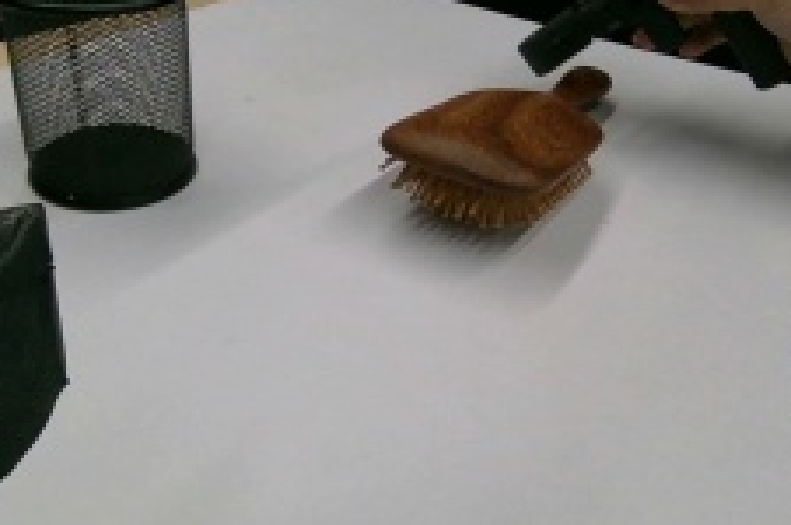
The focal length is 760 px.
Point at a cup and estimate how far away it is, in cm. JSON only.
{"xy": [96, 26], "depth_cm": 31.5}
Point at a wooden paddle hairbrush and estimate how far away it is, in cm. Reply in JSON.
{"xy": [491, 152], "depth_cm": 33.1}
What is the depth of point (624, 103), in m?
0.523
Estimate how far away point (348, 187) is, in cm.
39.7
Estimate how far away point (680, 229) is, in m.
0.386
